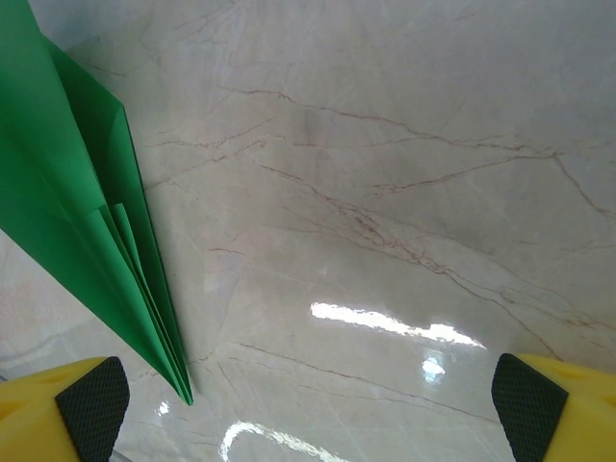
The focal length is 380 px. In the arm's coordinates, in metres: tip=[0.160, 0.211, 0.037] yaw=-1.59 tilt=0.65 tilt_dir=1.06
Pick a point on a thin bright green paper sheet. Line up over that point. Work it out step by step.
Thin bright green paper sheet: at (73, 209)
Going straight down, the gripper lands at: (364, 330)
Error right in the picture ≈ -0.128 m
Error up in the picture ≈ 0.034 m
Picture right, in the arm's axes = (cos(yaw), sin(yaw)) = (cos(-1.59), sin(-1.59)) = (-0.019, -1.000)
Picture up, in the arm's axes = (-sin(yaw), cos(yaw)) = (1.000, -0.019)
Move = error right * picture right + error up * picture up = -0.128 * (-0.019, -1.000) + 0.034 * (1.000, -0.019) = (0.036, 0.127) m
Target = tip + move = (0.160, 0.211) + (0.036, 0.127) = (0.196, 0.338) m
Length of the move = sqrt(0.036^2 + 0.127^2) = 0.132 m
Lined up before moving (within 0.02 m)? 0.132 >= 0.02, so no
